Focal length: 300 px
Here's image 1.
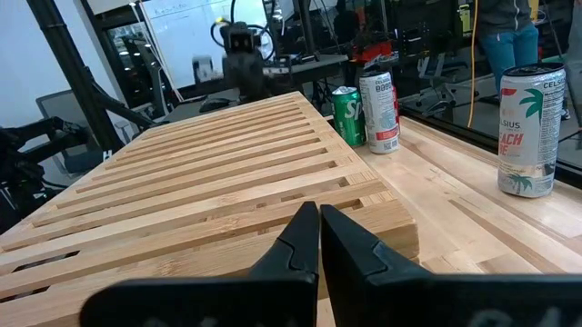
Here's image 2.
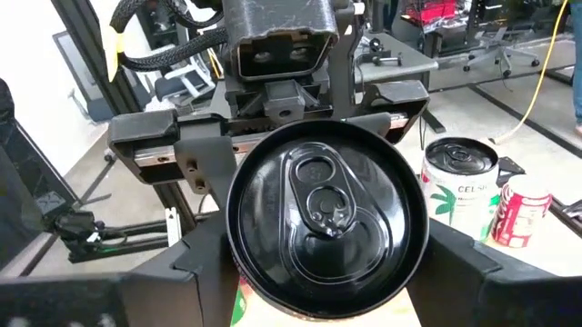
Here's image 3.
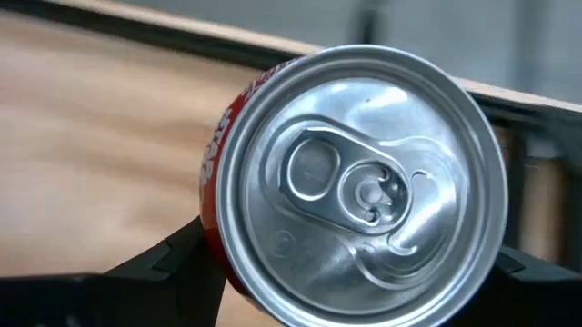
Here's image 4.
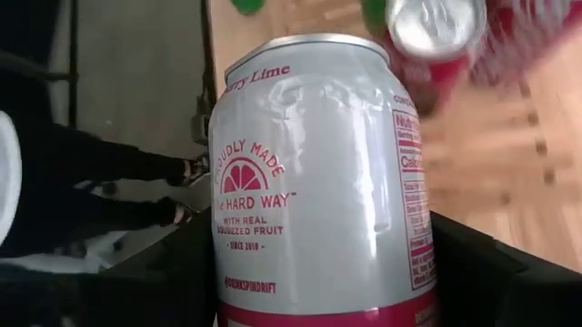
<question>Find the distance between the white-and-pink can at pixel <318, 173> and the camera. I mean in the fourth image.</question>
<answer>6.8 cm</answer>
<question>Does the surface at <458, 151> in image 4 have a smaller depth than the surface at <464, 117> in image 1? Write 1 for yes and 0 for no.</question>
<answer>1</answer>
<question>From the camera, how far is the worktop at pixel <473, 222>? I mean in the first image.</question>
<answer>35.0 cm</answer>
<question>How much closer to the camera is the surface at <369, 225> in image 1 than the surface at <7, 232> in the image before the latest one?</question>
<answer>14.9 cm</answer>
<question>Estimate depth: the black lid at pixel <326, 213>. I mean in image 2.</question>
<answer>8.0 cm</answer>
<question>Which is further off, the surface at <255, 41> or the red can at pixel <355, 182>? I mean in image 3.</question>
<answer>the surface at <255, 41></answer>
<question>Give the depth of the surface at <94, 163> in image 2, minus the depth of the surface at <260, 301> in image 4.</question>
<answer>277.2 cm</answer>
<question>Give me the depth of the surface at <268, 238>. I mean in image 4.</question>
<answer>6.8 cm</answer>
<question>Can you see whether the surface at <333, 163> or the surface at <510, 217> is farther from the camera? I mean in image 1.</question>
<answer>the surface at <510, 217></answer>
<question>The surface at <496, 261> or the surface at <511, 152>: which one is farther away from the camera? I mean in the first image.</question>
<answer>the surface at <511, 152></answer>
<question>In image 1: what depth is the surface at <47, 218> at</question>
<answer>19.9 cm</answer>
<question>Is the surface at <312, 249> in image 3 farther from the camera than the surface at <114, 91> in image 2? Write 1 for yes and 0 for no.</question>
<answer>0</answer>
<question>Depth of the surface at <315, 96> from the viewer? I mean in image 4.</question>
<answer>7.1 cm</answer>
